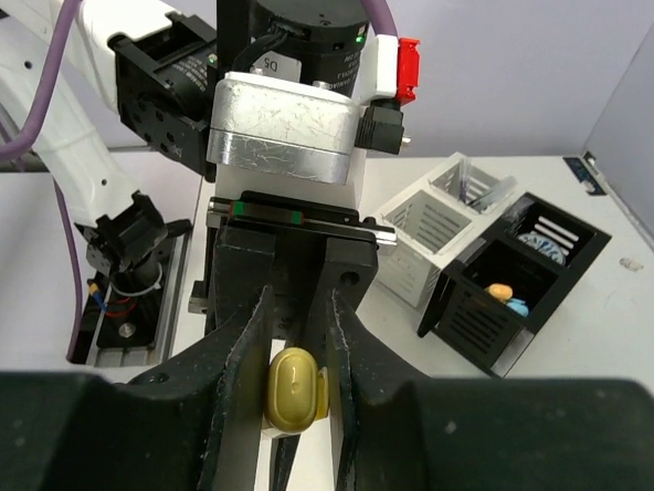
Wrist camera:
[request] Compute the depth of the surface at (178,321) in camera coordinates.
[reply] Estimated at 0.544 m.
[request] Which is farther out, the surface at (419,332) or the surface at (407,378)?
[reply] The surface at (419,332).
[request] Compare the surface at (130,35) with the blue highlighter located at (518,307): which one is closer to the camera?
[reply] The surface at (130,35) is nearer.
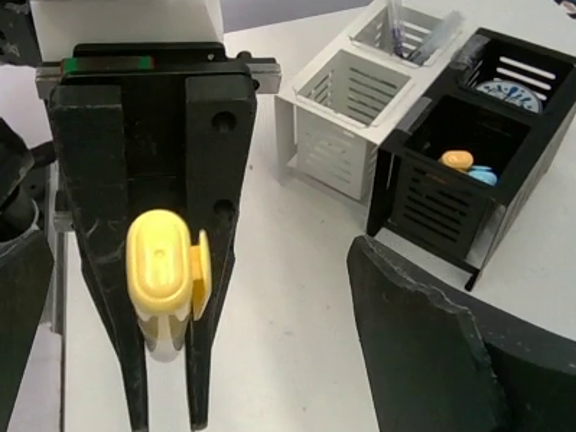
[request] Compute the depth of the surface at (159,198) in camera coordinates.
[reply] Estimated at 0.196 m.
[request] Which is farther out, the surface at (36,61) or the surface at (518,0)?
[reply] The surface at (518,0).
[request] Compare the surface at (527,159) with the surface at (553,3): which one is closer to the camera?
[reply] The surface at (527,159) is nearer.
